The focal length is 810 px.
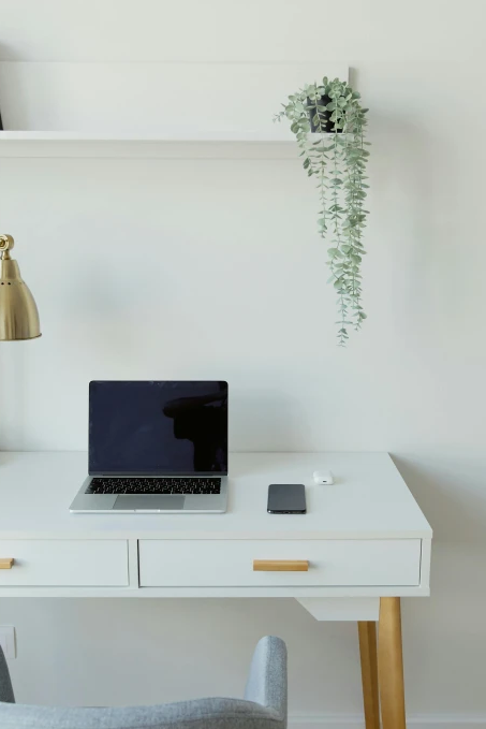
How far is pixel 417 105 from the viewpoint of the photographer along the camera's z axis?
192cm

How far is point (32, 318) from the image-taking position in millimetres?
1814

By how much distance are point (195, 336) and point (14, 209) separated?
533 mm

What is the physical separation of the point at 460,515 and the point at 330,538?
0.64 m

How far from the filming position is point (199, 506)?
1699 millimetres

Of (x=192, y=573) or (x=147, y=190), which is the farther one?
(x=147, y=190)

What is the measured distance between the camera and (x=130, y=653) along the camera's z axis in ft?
7.15

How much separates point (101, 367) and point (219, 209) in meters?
0.49

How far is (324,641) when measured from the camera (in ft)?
7.13

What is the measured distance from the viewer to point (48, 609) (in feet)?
7.10

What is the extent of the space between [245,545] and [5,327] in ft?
2.30

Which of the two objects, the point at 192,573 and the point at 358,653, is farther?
the point at 358,653

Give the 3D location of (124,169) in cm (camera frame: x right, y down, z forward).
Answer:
(-28, -47, 195)

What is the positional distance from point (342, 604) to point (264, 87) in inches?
46.0

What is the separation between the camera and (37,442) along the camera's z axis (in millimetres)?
2082

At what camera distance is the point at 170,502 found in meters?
1.73

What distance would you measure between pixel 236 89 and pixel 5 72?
0.53 metres

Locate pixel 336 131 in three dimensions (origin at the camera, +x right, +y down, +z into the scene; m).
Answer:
(0.20, -0.51, 1.77)

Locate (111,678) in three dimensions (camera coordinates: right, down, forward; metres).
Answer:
(-0.36, 0.85, 2.19)

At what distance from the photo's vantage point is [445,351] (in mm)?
2030

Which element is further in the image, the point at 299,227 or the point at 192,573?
the point at 299,227
